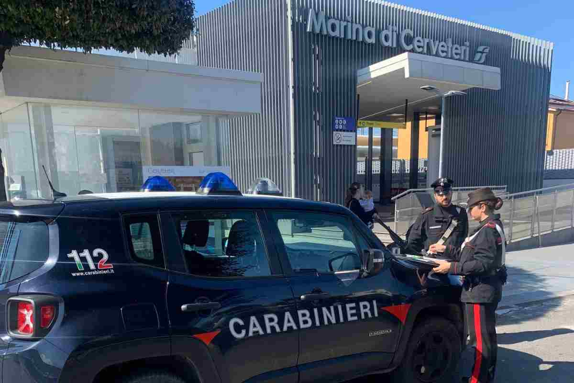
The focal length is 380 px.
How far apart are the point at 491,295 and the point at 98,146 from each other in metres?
7.30

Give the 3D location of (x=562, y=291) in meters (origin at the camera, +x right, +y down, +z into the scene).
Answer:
(4.68, 1.70, 6.37)

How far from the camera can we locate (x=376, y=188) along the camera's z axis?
21016 mm

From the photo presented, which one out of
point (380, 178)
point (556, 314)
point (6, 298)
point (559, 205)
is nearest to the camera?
point (6, 298)

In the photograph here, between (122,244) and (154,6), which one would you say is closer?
(122,244)

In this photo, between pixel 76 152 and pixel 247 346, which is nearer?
pixel 247 346

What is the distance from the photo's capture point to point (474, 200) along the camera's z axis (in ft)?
10.5

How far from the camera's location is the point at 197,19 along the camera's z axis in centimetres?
1393

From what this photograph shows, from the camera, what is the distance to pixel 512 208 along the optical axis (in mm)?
10539

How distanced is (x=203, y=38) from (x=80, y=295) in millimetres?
13816

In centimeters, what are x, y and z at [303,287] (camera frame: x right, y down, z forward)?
(11, 64, 250)

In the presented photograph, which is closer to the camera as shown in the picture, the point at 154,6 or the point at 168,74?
the point at 154,6

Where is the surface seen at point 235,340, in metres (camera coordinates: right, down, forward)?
(-0.30, 0.87, 2.19)

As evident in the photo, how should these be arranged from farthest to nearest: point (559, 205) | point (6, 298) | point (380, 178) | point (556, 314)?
point (380, 178), point (559, 205), point (556, 314), point (6, 298)

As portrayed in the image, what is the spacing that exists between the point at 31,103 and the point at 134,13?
2936 mm

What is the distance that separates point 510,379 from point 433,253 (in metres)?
1.30

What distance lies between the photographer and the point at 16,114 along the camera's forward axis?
288 inches

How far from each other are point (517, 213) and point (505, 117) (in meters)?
7.72

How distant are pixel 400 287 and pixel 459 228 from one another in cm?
192

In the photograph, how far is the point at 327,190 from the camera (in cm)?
1220

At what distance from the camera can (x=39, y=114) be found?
6.80 m

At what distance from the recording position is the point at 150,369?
2.04m

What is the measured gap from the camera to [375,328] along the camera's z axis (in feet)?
9.08
